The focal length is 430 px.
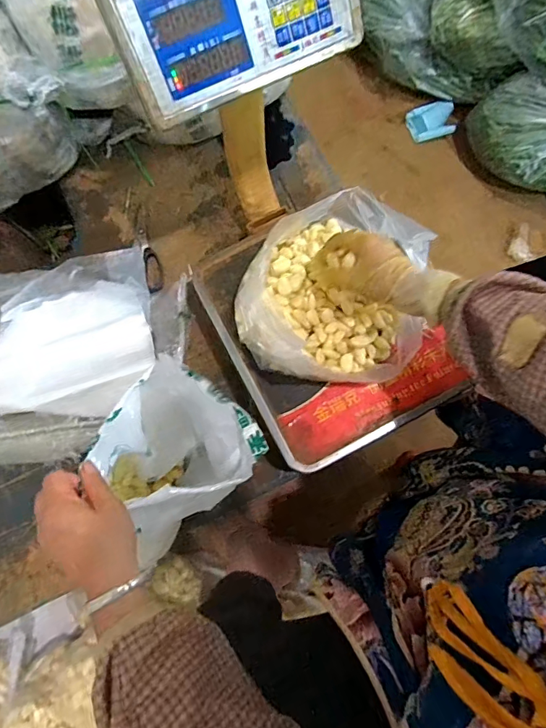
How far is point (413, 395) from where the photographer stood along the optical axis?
0.573 meters

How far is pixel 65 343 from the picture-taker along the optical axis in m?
0.641

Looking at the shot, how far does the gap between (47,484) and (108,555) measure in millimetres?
82

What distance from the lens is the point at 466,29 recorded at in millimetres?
823

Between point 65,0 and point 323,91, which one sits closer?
point 65,0

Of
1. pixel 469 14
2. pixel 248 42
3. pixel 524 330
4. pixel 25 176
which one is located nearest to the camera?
pixel 524 330

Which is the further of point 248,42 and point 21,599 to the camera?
point 21,599

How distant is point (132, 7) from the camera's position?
376mm

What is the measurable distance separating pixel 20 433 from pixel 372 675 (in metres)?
0.543

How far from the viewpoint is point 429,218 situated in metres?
0.903

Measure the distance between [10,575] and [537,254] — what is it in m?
1.101

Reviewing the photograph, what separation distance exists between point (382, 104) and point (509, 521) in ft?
3.153

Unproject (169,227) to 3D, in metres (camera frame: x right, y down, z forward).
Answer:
(-0.176, -0.232, 0.731)

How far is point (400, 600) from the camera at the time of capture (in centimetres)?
44.5

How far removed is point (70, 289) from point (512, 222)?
866 mm

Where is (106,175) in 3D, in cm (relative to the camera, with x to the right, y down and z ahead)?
(-29.2, -33.1, 75.5)

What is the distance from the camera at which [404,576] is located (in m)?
0.467

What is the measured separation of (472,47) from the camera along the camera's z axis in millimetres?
838

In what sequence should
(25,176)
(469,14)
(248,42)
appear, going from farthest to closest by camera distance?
(469,14), (25,176), (248,42)

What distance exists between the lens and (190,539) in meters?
0.755

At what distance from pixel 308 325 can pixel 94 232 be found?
0.424 meters

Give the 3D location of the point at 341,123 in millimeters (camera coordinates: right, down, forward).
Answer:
(147, -517, 927)

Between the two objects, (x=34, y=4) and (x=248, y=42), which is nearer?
(x=248, y=42)
